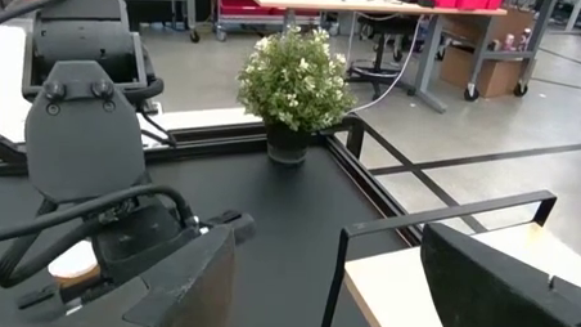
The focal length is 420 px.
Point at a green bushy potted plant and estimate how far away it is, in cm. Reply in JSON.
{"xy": [294, 94], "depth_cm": 58.8}
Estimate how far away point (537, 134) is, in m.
2.98
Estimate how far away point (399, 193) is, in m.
2.19
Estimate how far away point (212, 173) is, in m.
0.67
